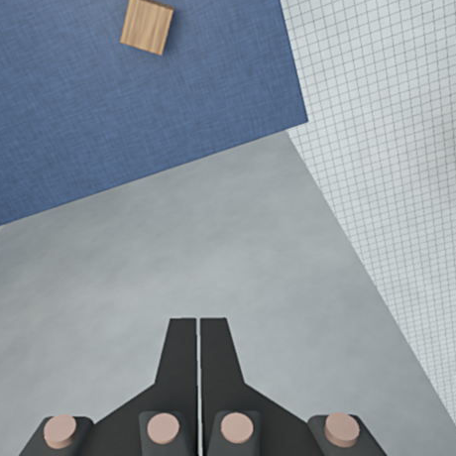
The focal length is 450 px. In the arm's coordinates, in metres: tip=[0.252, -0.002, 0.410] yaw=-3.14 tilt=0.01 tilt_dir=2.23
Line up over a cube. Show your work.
Cube: at (146, 24)
Going straight down, the gripper lands at: (191, 60)
Offset right in the image: about -0.033 m
Offset up in the image: about 0.033 m
Image right, in the arm's axes = (cos(yaw), sin(yaw)) = (cos(-3.14), sin(-3.14)) = (-1.000, -0.002)
Image up, in the arm's axes = (-sin(yaw), cos(yaw)) = (0.002, -1.000)
Move = offset right * image right + offset up * image up = -0.033 * (-1.000, -0.002) + 0.033 * (0.002, -1.000) = (0.033, -0.033) m
Goal = tip + move = (0.252, -0.002) + (0.033, -0.033) = (0.285, -0.035) m
Distance to move = sqrt(0.033^2 + (-0.033)^2) = 0.047 m
Lined up before the move (within 0.02 m)? 0.047 >= 0.02, so no
